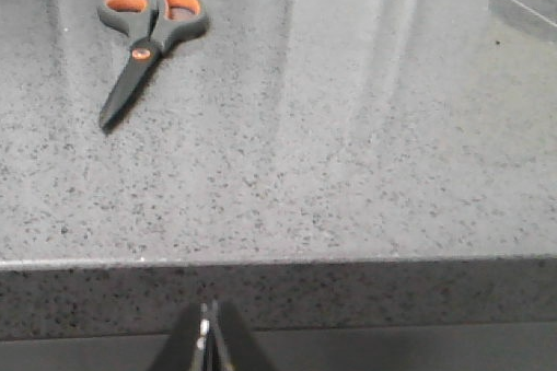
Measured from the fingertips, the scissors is 274 millimeters away.
